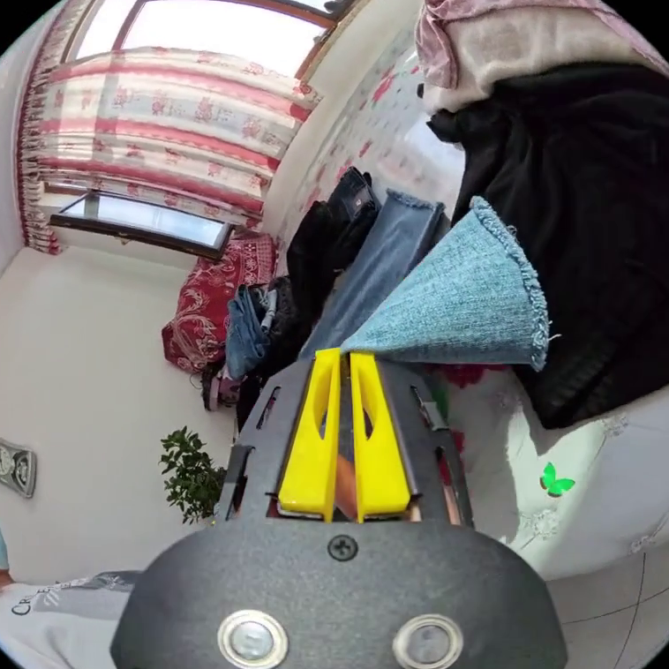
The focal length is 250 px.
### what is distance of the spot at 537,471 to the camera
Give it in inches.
It's 7.0 in away.

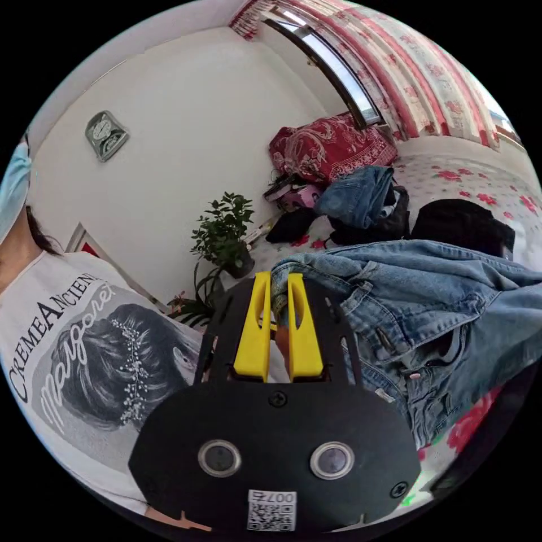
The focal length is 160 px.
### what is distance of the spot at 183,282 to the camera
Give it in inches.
It's 44.8 in away.

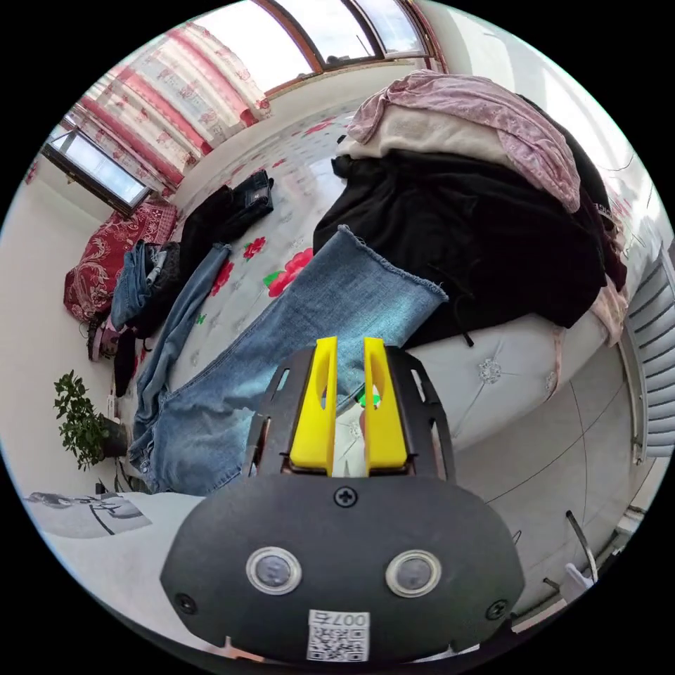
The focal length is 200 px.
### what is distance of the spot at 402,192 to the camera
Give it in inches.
It's 12.9 in away.

